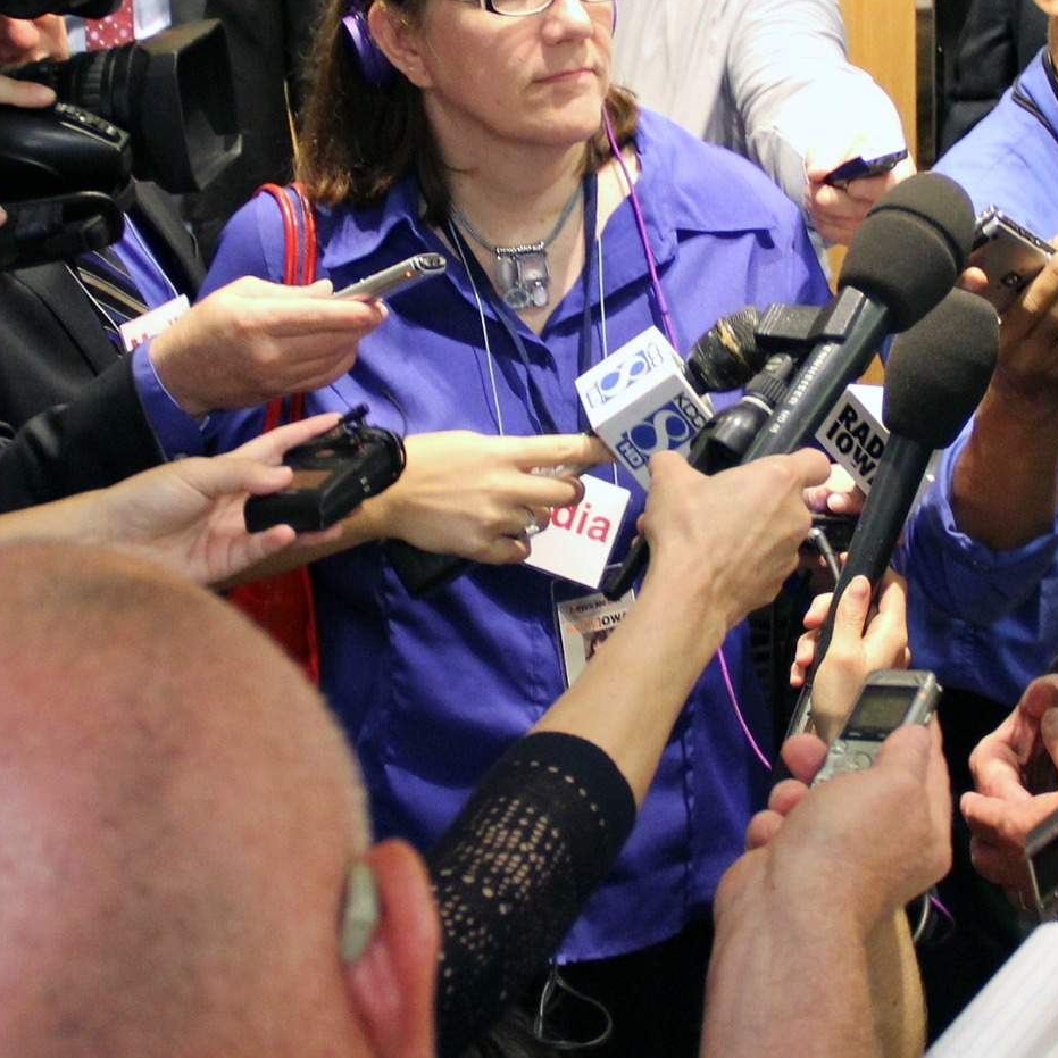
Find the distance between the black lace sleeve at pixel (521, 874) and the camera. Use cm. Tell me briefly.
Close to 145 cm.

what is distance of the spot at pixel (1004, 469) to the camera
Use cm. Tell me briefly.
Close to 193 cm.

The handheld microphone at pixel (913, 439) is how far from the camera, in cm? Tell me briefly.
177 cm.

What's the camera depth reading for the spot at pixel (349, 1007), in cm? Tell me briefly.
The depth is 106 cm.

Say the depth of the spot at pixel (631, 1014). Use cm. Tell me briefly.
I'd estimate 191 cm.

